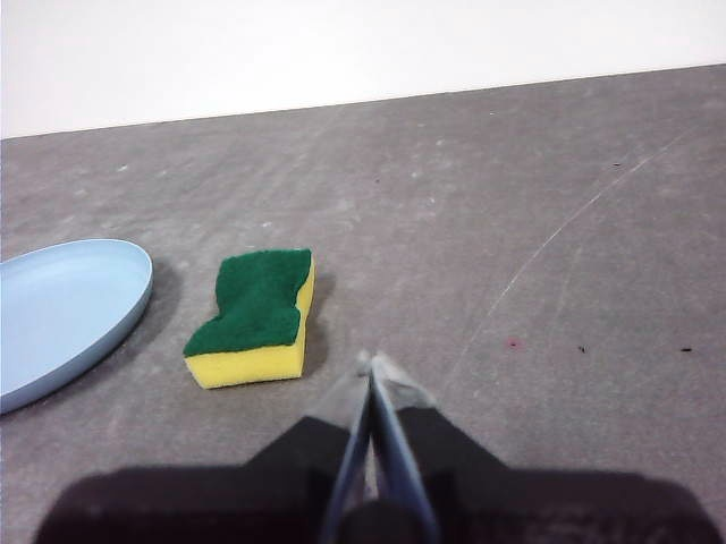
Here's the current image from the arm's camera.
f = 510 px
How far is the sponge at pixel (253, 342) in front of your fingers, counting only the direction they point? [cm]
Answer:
14.2cm.
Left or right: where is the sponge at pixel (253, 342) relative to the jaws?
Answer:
Left.
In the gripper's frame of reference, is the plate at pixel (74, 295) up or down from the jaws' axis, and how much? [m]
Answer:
Down by 0.099m.
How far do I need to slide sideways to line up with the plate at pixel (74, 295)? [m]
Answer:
Left by 0.243m.
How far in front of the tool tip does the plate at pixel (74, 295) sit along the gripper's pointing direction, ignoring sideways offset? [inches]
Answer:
10.7in.
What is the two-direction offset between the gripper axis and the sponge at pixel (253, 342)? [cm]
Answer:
Left by 6.7cm, then down by 7.2cm.
